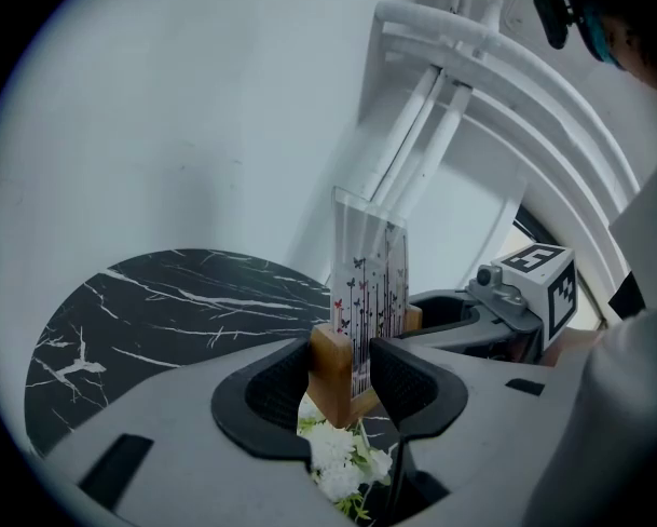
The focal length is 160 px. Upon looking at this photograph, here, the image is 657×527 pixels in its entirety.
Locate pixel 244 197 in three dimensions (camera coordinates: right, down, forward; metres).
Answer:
(-0.293, -0.229, 0.509)

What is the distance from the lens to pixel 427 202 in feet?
2.558

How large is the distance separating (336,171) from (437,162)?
1.848ft

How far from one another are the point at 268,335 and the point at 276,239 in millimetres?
588

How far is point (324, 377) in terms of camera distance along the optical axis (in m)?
0.099

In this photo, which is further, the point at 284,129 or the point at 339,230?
the point at 284,129

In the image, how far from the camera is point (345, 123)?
2.365 ft

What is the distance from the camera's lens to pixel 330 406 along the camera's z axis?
0.321 ft

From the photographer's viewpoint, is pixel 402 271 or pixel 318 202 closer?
pixel 402 271

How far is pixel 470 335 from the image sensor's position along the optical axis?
90mm

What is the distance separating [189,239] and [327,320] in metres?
0.477

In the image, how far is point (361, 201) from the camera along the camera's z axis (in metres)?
0.111

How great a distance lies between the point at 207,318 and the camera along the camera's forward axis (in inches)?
10.86

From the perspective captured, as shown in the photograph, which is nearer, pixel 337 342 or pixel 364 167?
pixel 337 342

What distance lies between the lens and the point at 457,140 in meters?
0.645

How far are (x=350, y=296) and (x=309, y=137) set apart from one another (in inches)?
29.35

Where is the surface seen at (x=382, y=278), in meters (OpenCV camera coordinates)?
(0.039, 0.011, 0.114)
